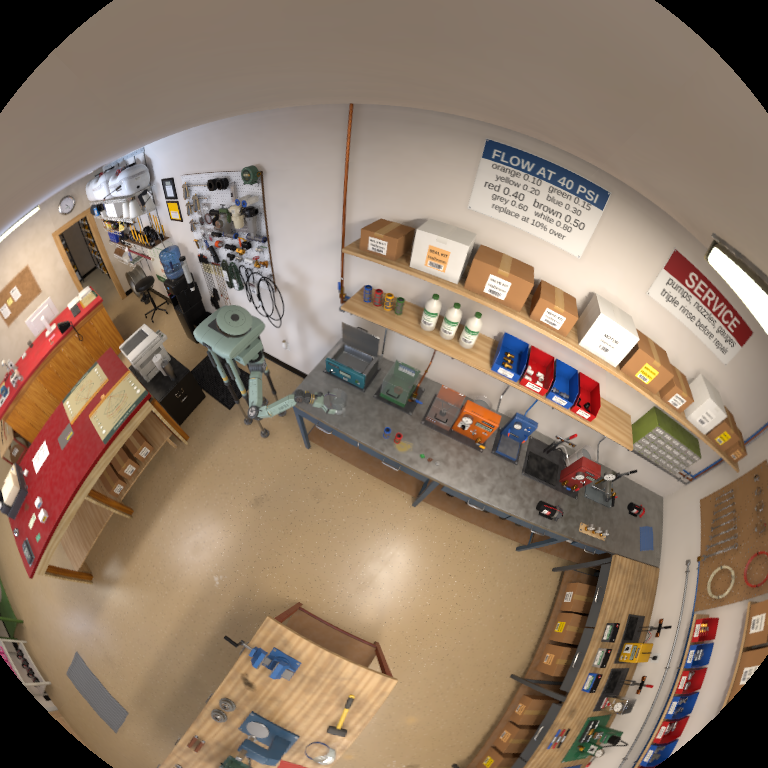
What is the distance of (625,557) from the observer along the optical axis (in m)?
1.343

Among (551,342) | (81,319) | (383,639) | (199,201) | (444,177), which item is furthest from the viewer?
(81,319)

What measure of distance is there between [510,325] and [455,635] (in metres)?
2.503

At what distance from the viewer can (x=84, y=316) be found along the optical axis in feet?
7.141

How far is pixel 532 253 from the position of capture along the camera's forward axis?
3.765 feet

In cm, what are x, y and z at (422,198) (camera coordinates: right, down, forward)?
(19.4, -93.7, 121.0)

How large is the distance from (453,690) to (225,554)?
2359 millimetres

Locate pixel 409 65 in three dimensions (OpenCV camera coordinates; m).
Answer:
(0.030, -0.376, 0.179)

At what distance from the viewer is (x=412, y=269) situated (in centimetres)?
124.2

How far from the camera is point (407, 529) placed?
228.0cm

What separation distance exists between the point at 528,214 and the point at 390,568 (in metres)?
2.633

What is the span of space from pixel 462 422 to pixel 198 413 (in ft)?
8.970

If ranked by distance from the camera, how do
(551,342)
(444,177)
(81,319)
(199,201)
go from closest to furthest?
1. (444,177)
2. (551,342)
3. (199,201)
4. (81,319)

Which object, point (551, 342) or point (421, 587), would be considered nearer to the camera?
point (551, 342)

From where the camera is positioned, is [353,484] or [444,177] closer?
[444,177]

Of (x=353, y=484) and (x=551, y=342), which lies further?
(x=353, y=484)

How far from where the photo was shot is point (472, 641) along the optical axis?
1.653 metres

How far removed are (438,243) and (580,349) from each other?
0.796 metres

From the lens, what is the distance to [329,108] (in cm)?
97.2

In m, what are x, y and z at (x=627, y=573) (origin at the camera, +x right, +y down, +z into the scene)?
(1.887, 1.468, 1.249)

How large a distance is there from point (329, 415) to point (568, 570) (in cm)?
263.9

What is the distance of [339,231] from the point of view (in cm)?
157.4

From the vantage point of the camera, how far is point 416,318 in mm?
1612
